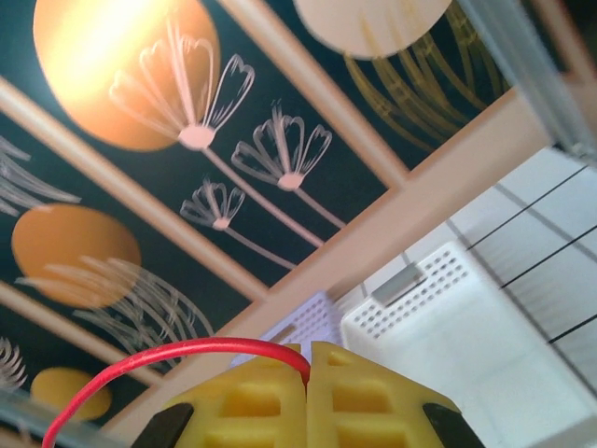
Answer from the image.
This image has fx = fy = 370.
Input: What's the camera's distance to the surface at <447, 226>? A rough figure will do.
Output: 65 cm.
Input: Camera distance of the surface at <115, 403>? A rough figure will do.
Output: 88 cm.
Input: Give the pixel coordinates of a white basket. Don't guess: give "absent" if it isn't shown.
Output: <438, 317>
